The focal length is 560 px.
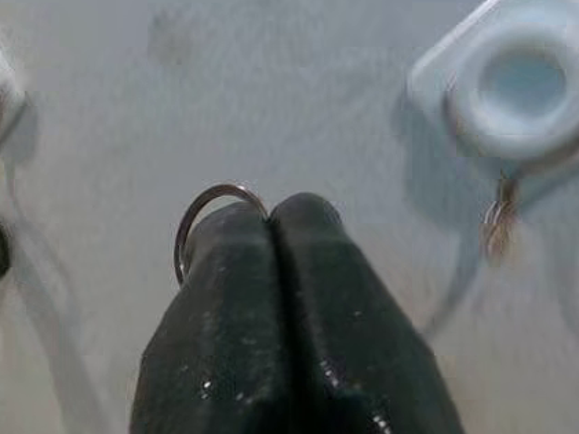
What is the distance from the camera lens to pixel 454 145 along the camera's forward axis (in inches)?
5.95

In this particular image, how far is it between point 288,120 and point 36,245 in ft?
0.512

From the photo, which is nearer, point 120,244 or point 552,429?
point 552,429

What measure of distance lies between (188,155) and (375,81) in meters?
0.075

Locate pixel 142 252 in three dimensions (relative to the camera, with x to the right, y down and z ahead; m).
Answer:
(-0.061, 0.015, 0.224)

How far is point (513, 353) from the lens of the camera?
15.7 centimetres

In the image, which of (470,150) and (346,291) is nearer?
(346,291)

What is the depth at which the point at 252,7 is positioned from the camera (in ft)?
0.570

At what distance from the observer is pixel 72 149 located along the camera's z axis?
23.3cm

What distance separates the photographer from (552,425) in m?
0.157

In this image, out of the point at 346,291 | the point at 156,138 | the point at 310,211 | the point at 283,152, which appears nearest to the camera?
the point at 346,291

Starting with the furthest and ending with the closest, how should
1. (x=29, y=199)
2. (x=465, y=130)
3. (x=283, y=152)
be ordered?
(x=29, y=199) → (x=283, y=152) → (x=465, y=130)

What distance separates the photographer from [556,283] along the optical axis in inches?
5.82

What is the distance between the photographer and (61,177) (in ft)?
0.789

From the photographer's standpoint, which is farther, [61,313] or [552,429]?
[61,313]

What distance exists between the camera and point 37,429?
299 millimetres

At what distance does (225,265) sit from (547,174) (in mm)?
100

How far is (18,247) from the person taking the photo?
0.270 meters

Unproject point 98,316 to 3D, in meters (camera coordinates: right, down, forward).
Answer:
(-0.088, 0.046, 0.248)

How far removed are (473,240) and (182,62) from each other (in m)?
0.113

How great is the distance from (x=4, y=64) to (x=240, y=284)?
0.733 ft

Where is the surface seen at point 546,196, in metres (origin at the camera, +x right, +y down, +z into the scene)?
(0.063, -0.005, 0.144)
